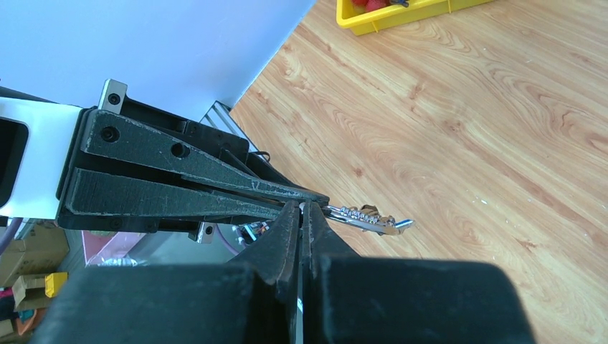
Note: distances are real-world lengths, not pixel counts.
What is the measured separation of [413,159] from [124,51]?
0.553 meters

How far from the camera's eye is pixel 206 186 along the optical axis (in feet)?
0.537

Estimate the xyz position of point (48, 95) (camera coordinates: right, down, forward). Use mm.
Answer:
(-448, -132, 540)

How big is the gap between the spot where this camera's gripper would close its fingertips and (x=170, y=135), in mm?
71

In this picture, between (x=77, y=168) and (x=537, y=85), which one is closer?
(x=77, y=168)

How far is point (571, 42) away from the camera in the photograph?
42.9 centimetres

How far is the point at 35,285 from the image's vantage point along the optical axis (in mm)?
2257

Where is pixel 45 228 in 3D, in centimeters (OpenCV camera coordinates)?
(-200.1, 45.5, 238.5)

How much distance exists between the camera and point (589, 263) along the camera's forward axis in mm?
377

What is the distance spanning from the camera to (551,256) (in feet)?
1.299

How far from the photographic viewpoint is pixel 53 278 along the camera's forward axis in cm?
226.5

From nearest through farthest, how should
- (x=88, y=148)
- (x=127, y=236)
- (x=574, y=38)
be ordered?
(x=88, y=148) < (x=574, y=38) < (x=127, y=236)

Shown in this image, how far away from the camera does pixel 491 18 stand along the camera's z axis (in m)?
0.488

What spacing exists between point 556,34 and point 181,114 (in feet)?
2.355

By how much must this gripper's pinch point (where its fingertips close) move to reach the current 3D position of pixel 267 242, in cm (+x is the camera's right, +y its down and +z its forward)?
(-0.4, 0.4, -5.8)

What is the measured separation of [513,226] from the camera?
0.422 m

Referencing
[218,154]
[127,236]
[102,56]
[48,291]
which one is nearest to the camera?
[218,154]

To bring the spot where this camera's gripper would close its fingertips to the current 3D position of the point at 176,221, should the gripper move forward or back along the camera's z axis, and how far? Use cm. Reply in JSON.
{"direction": "forward", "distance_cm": 4.4}

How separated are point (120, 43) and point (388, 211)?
1.833ft

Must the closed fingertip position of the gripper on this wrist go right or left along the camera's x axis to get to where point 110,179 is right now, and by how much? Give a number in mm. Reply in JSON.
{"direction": "left", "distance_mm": 85}

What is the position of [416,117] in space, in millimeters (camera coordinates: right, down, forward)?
(195, -90, 518)

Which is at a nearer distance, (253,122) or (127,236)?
(253,122)

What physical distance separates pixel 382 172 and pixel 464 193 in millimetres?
129

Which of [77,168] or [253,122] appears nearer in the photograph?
[77,168]

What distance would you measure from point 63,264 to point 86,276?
3.093m

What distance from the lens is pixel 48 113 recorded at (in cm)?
14.4

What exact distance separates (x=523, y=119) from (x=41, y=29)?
74.0 cm
